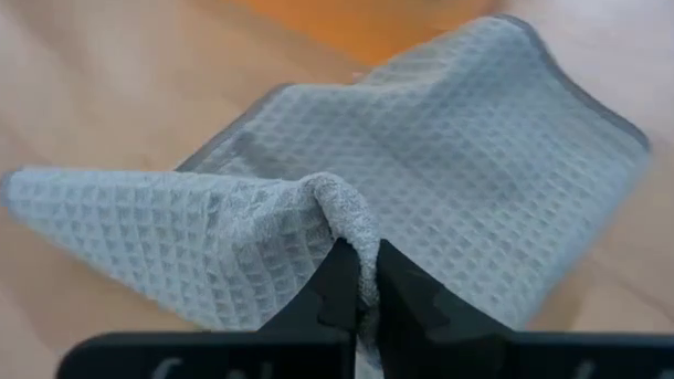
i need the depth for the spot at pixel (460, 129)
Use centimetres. 18.6 cm.
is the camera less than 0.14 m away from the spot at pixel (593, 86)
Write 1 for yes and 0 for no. 0
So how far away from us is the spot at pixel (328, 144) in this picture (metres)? 0.184 m.
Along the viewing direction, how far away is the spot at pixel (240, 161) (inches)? 7.1 in.
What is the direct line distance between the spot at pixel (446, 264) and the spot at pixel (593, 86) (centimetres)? 15.3 cm.
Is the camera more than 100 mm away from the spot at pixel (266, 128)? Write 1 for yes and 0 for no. 1
